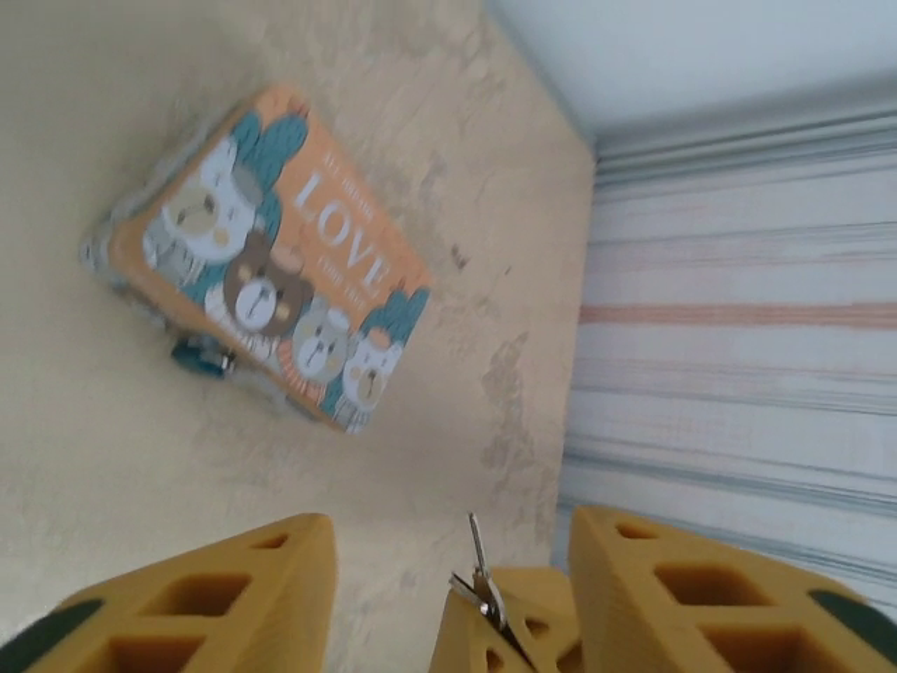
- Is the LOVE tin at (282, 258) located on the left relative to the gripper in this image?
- yes
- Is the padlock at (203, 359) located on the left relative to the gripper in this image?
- yes
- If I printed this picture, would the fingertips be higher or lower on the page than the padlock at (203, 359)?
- lower
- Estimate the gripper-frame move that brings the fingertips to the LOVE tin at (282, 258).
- left by 8.9 centimetres, then down by 2.1 centimetres, then forward by 21.1 centimetres
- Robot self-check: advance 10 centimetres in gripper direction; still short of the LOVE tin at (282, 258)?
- yes
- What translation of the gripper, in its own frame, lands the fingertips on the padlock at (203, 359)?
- left by 13.6 centimetres, then down by 7.5 centimetres, then forward by 19.6 centimetres
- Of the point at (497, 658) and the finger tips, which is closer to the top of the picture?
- the finger tips
